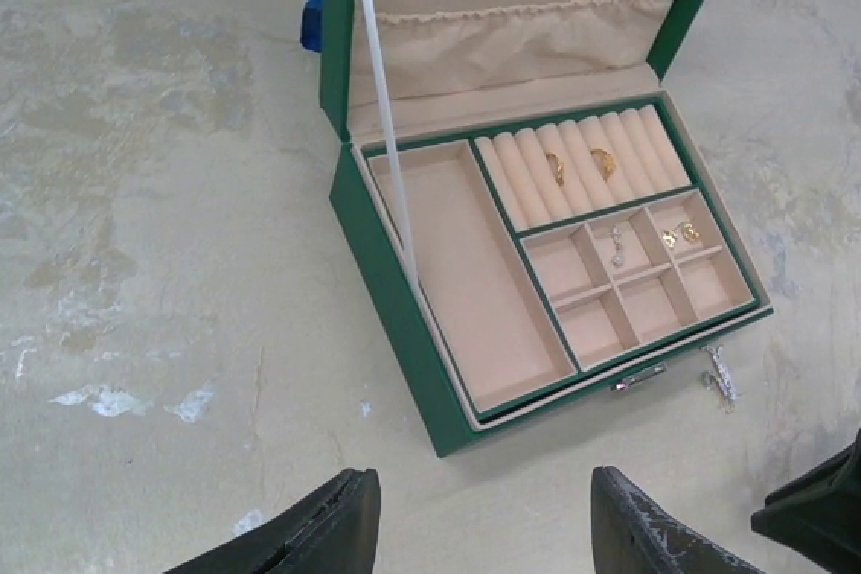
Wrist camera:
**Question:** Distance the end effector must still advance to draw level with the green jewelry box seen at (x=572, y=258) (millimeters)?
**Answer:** 235 millimeters

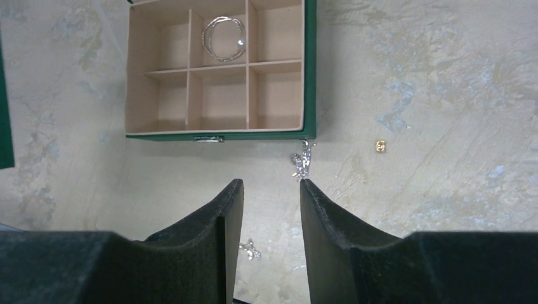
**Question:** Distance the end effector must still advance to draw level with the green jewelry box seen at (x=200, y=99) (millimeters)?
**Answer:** 206 millimeters

